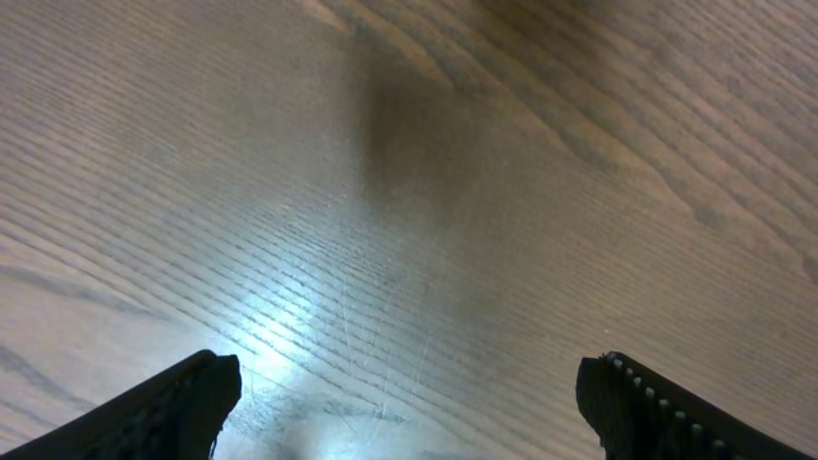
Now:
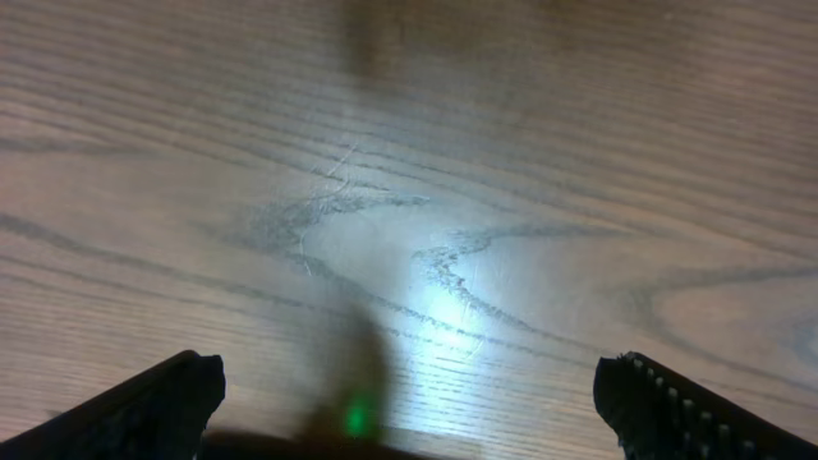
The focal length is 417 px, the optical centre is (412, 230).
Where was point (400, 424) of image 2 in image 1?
out of view
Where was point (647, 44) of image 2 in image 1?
[591, 345]
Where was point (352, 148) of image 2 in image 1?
[358, 365]
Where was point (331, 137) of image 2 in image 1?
[345, 352]
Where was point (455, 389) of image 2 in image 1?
out of view
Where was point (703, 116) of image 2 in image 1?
hidden
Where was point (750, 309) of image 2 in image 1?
out of view
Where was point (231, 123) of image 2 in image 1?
[264, 320]
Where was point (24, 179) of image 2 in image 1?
[39, 315]
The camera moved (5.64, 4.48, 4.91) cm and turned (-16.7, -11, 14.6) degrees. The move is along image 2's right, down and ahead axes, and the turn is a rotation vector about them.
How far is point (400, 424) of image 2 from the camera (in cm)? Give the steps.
In image 1: out of view, so can't triangulate
Estimated depth: about 27.5 cm
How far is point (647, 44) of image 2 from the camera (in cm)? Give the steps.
In image 1: (591, 345)
Lens distortion: small
Without the rotation = (591, 345) rotated by (16.7, 11, -14.6) degrees = (700, 164)
Disparity in y = 164 - 44 = 120 px
Pixels from centre = 164 - 230 = -66 px
Depth = (focal length * move down - pixels from centre * move ahead) / disparity = (417 * 4.48 - (-66) * 4.91) / 120 = (1868.16 - (-324.06)) / 120 = 2192.22 / 120 = 18.3 cm
